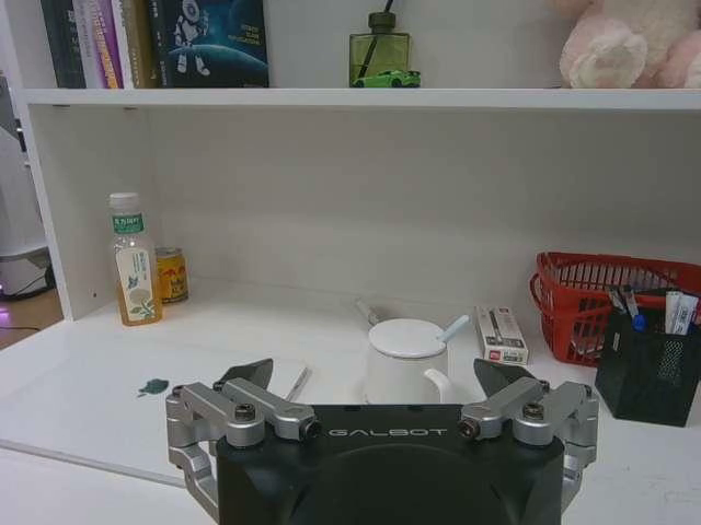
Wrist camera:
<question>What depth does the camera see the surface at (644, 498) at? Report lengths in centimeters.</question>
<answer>Approx. 37.7 cm.</answer>
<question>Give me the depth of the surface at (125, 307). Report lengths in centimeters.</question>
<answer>Approx. 65.4 cm.</answer>
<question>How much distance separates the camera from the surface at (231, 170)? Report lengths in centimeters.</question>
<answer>Approx. 78.9 cm.</answer>
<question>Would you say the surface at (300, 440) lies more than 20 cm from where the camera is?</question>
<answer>No.</answer>
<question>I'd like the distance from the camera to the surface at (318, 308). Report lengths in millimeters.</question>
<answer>Approx. 740 mm.</answer>
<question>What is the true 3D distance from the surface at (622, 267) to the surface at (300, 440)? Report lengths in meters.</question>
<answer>Approx. 0.693 m.</answer>
